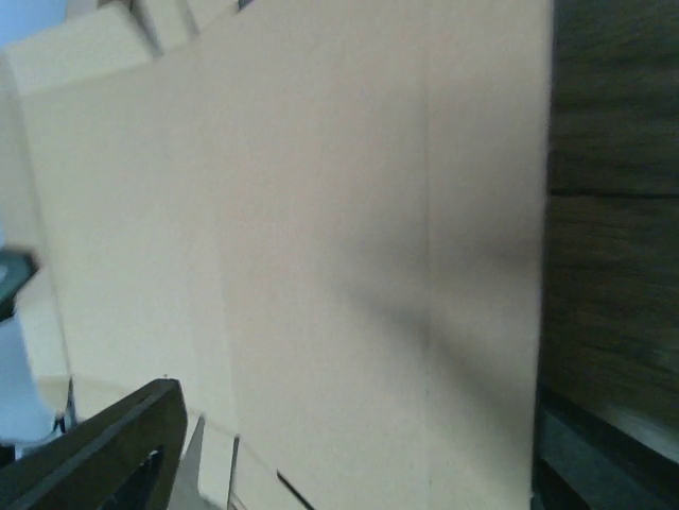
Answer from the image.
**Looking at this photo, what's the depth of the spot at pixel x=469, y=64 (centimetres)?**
Approximately 9.8 cm.

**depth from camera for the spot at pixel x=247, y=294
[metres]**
Somewhere near 0.185 m.

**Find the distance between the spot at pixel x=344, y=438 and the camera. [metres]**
0.148 m, roughly.

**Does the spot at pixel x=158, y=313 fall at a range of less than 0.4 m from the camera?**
Yep.

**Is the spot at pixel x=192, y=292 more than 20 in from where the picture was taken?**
Nope.

